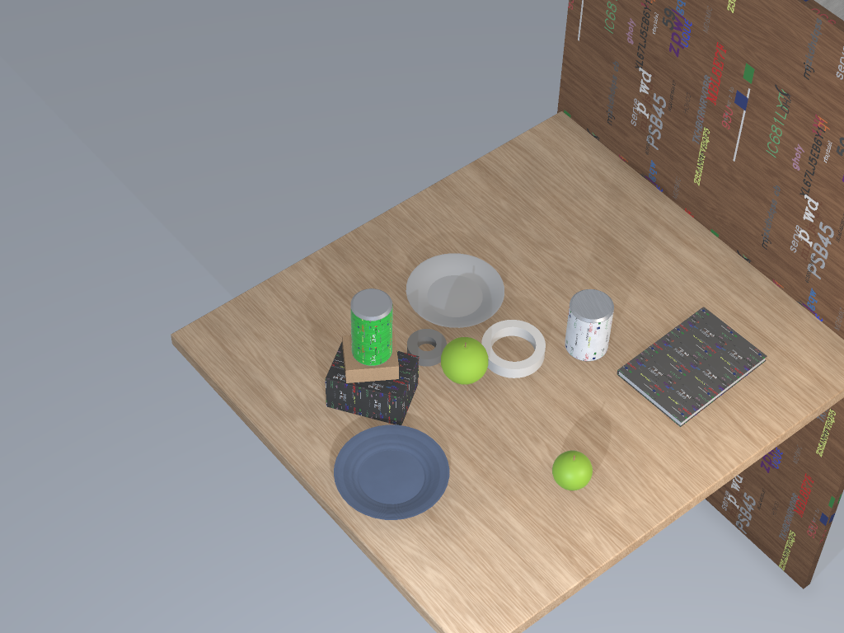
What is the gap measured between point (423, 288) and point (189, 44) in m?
1.74

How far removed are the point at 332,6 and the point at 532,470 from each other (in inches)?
85.17

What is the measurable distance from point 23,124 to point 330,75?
2.566 ft

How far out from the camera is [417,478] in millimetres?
2772

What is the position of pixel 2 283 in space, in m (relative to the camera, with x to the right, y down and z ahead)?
(-0.963, -0.075, 3.971)

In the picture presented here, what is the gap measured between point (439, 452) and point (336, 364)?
0.732ft

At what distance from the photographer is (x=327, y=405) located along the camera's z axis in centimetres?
286.3

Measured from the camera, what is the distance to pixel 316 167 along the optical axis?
4228 mm

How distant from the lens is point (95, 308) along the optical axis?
3928 millimetres

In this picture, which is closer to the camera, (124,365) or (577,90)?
(577,90)

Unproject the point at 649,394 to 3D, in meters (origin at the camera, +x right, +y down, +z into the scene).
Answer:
(0.378, 0.130, 2.877)

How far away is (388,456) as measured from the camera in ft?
9.18

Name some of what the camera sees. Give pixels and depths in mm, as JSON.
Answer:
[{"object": "book", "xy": [691, 366], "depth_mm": 2917}, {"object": "box", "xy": [373, 393], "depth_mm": 2797}]

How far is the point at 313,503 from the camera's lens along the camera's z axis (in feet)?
11.80

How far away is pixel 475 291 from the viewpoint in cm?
302.9

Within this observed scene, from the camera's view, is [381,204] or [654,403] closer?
[654,403]

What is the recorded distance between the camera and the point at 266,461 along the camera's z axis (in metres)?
3.66
